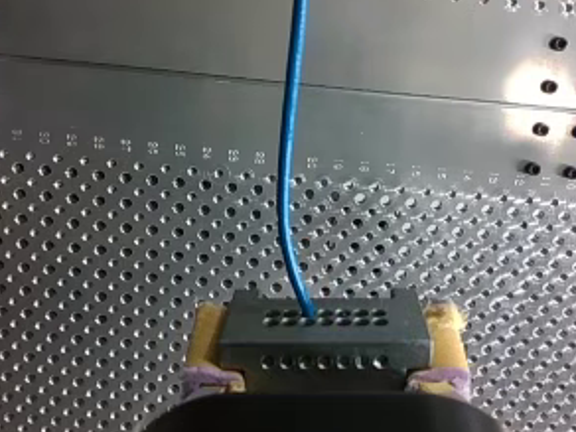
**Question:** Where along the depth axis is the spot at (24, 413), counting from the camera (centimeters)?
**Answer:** Somewhere near 52.9 cm.

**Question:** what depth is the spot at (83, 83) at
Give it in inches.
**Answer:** 17.9 in from the camera.

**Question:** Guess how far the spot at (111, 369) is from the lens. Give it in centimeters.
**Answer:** Maybe 51.6 cm.

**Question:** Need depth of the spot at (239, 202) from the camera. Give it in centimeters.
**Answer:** Roughly 47.6 cm from the viewpoint.

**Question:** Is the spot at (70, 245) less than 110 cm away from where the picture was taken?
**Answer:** yes

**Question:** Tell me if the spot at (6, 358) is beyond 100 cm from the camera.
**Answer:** no

